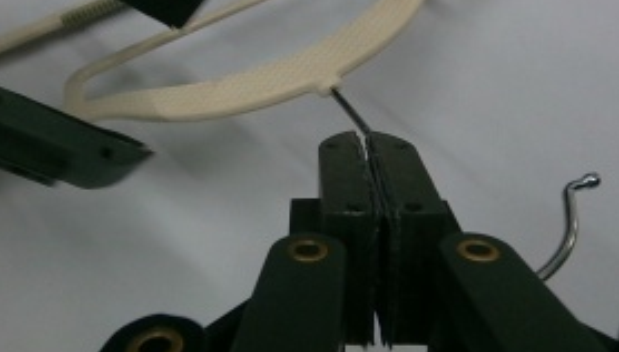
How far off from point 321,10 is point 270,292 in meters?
0.172

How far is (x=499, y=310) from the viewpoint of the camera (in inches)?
2.40

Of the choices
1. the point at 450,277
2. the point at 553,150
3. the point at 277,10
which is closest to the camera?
the point at 450,277

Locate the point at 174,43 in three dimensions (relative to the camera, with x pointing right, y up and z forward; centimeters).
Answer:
(-5.9, 5.8, 20.9)

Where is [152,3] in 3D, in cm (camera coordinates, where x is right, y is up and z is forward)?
(-5.3, 5.9, 16.1)

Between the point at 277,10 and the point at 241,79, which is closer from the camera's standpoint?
the point at 241,79

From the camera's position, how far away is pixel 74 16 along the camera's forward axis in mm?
217

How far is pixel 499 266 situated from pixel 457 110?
0.121 m

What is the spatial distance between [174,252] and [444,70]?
123 millimetres

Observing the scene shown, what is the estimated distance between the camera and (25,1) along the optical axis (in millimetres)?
228

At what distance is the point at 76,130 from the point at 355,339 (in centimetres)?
8.9

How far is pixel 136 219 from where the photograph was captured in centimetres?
17.2

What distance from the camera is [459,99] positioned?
183 mm

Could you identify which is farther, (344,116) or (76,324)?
(344,116)

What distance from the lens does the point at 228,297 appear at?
0.514 feet

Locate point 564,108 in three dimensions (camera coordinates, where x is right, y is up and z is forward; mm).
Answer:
(96, 26, 178)

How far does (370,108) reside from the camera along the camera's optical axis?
185 millimetres

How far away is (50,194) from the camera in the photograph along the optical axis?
7.01 inches

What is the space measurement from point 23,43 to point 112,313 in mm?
134

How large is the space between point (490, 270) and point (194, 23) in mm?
182

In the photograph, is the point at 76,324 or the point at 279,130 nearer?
the point at 76,324

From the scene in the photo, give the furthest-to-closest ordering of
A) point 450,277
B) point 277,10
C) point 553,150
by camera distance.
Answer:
1. point 277,10
2. point 553,150
3. point 450,277

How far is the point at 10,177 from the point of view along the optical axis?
0.599 feet
